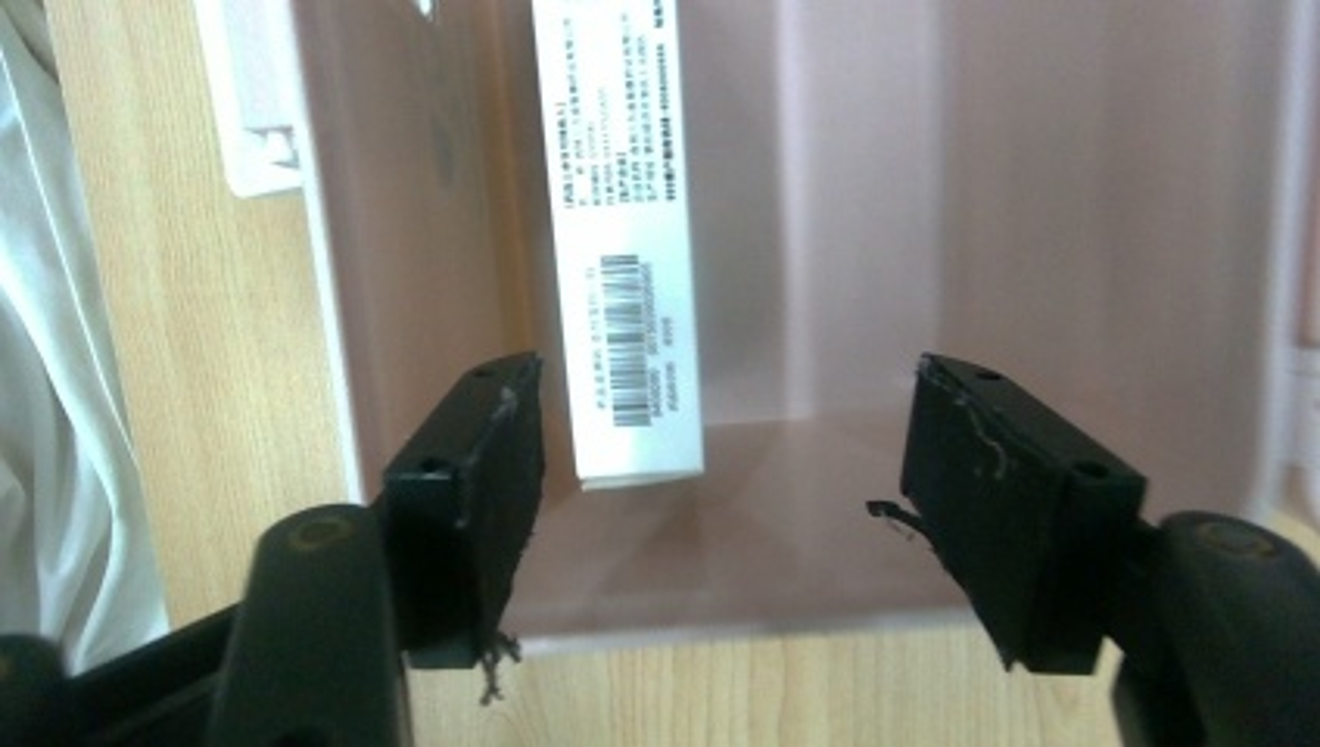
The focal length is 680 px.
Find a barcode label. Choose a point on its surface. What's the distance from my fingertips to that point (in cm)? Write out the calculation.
Where the fingertips would meet: at (711, 425), depth: about 11.2 cm
Barcode label: at (627, 343), depth: about 14.4 cm
Ahead = object depth - fingertip depth = 14.4 - 11.2 = 3.2 cm
Right of the fingertips: about -1.5 cm
Down from the fingertips: about -1.5 cm
Distance = sqrt(ahead^2 + right^2 + down^2) = sqrt(3.2^2 + (-1.5)^2 + (-1.5)^2) = 3.8 cm
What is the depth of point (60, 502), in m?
0.262
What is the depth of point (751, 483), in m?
0.188
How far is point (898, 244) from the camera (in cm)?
22.6
